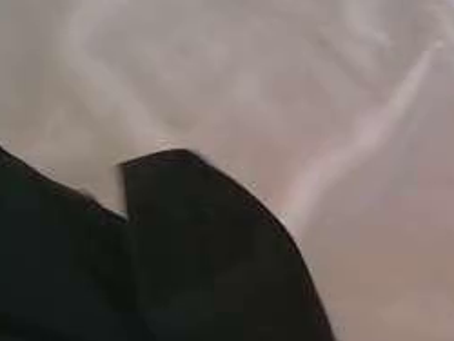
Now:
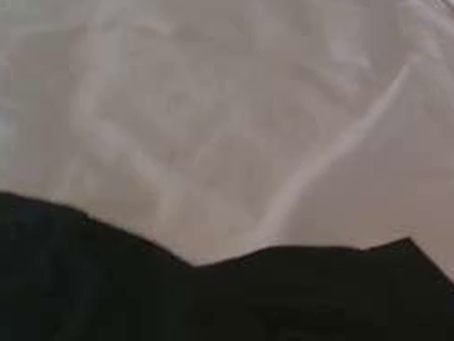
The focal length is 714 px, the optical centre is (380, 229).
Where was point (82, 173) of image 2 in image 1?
[67, 127]
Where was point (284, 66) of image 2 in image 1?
[301, 29]
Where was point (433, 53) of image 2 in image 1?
out of view
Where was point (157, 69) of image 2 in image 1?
[160, 10]
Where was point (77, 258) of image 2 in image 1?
[66, 257]
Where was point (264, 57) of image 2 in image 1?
[279, 14]
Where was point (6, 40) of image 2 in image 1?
out of view
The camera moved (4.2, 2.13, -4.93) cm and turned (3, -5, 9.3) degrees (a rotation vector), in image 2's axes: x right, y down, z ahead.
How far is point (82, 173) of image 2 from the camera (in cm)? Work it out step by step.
Match in image 1: (67, 127)
Lens distortion: small
Without the rotation = (67, 127) rotated by (-3, 5, -9.3) degrees = (131, 212)
Shift in x = 131 − 82 = 49 px
Pixels from centre = 131 − 380 = -249 px
Depth = (focal length × move right − pixels from centre × move ahead) / shift = (714 × 4.2 − (-249) × (-4.93)) / 49 = (2998.8 − 1227.57) / 49 = 1771.23 / 49 = 36.1 cm
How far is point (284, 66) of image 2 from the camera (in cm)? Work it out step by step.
Match in image 1: (301, 29)
Lens distortion: small
Without the rotation = (301, 29) rotated by (-3, 5, -9.3) degrees = (336, 80)
Shift in x = 336 − 284 = 52 px
Pixels from centre = 336 − 380 = -44 px
Depth = (focal length × move right − pixels from centre × move ahead) / shift = (714 × 4.2 − (-44) × (-4.93)) / 52 = (2998.8 − 216.92) / 52 = 2781.88 / 52 = 53.5 cm
